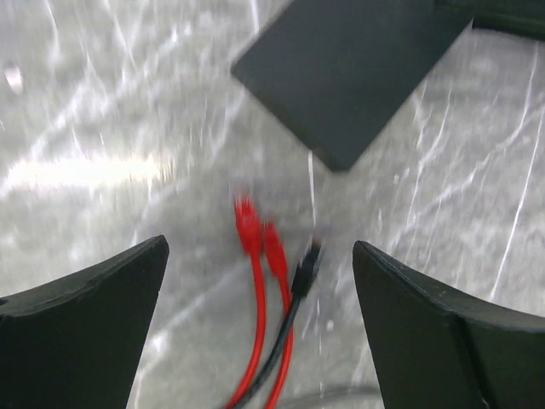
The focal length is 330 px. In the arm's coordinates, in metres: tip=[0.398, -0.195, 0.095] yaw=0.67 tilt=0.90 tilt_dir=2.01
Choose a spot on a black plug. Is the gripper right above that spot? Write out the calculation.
Black plug: at (308, 260)
Spot straight below the gripper: (230, 231)
Offset right in the picture ≈ 0.051 m
Offset up in the picture ≈ -0.018 m
Picture right, in the arm's axes = (cos(yaw), sin(yaw)) = (cos(0.67), sin(0.67)) = (0.784, 0.621)
Picture up, in the arm's axes = (-sin(yaw), cos(yaw)) = (-0.621, 0.784)
Move = offset right × picture right + offset up × picture up = 0.051 × (0.784, 0.621) + (-0.018) × (-0.621, 0.784) = (0.051, 0.018) m
Target = tip + move = (0.398, -0.195) + (0.051, 0.018) = (0.449, -0.177) m
Distance to move = √(0.051² + 0.018²) = 0.054 m
Lined up (within 0.02 m)? 0.054 ≥ 0.02, so no
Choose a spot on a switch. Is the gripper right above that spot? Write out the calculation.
Switch: at (349, 76)
Spot straight below the gripper: (230, 231)
Offset right in the picture ≈ 0.072 m
Offset up in the picture ≈ 0.102 m
Picture right, in the arm's axes = (cos(yaw), sin(yaw)) = (cos(0.67), sin(0.67)) = (0.784, 0.621)
Picture up, in the arm's axes = (-sin(yaw), cos(yaw)) = (-0.621, 0.784)
Move = offset right × picture right + offset up × picture up = 0.072 × (0.784, 0.621) + 0.102 × (-0.621, 0.784) = (-0.007, 0.125) m
Target = tip + move = (0.398, -0.195) + (-0.007, 0.125) = (0.391, -0.070) m
Distance to move = √((-0.007)² + 0.125²) = 0.125 m
Lined up (within 0.02 m)? 0.125 ≥ 0.02, so no
